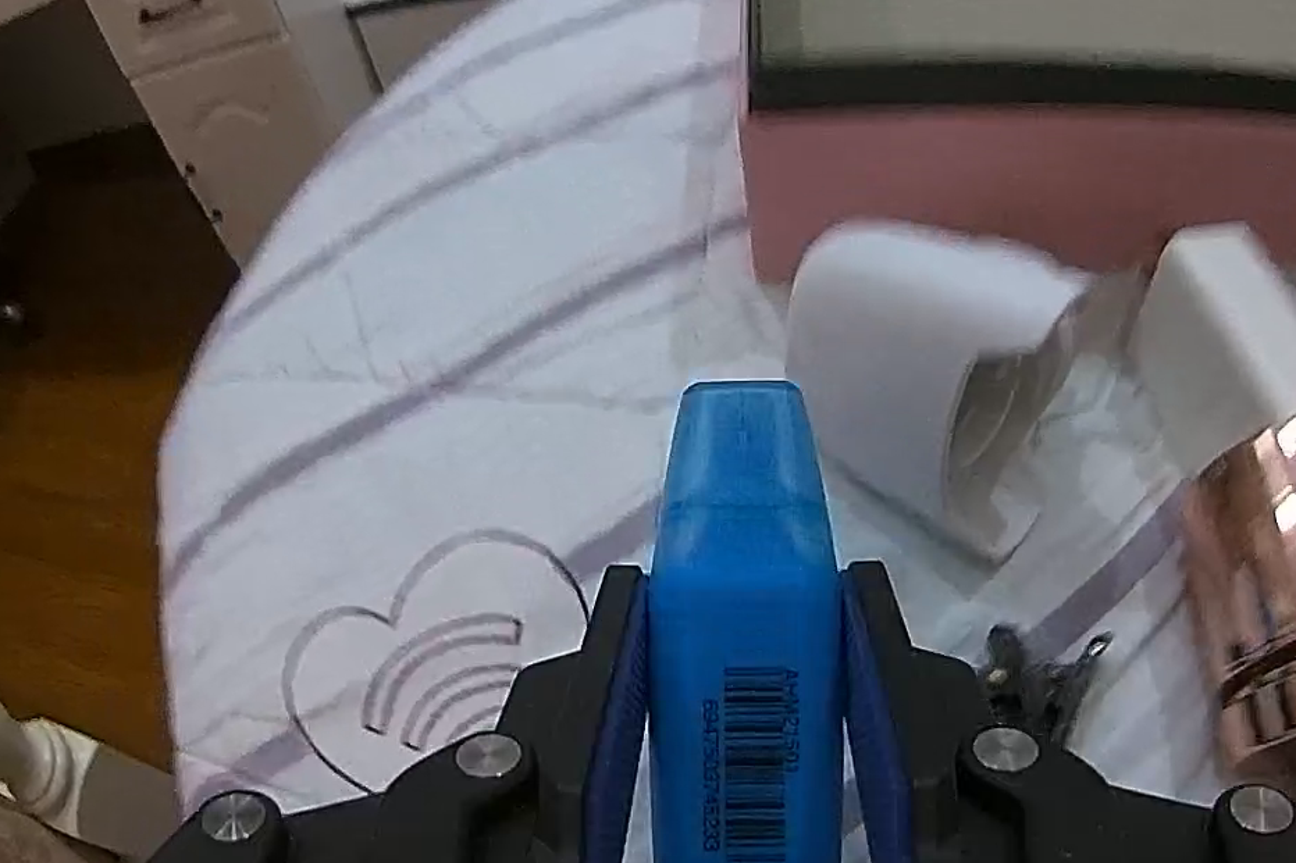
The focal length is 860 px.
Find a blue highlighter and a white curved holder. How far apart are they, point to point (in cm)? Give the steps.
Blue highlighter: pixel (743, 587), depth ≈ 9.9 cm
White curved holder: pixel (929, 349), depth ≈ 14.1 cm
Offset across the image ≈ 4.3 cm
Depth offset = 14.1 - 9.9 = 4.2 cm
Straight-line distance = √(offset across the image² + depth offset²) = √(4.3² + 4.2²) = 6.0 cm
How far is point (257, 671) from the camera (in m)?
0.151
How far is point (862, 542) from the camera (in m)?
0.162
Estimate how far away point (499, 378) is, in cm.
19.5
